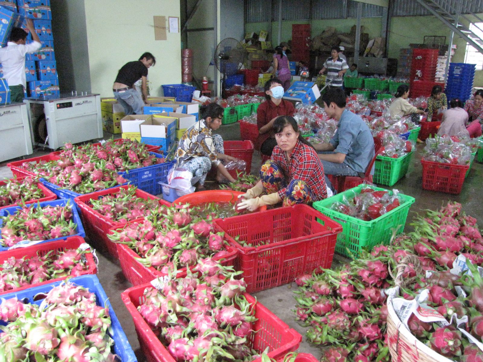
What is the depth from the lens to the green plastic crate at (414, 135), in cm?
613.7
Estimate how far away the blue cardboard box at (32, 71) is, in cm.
660.5
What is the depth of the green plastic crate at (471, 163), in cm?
488.7
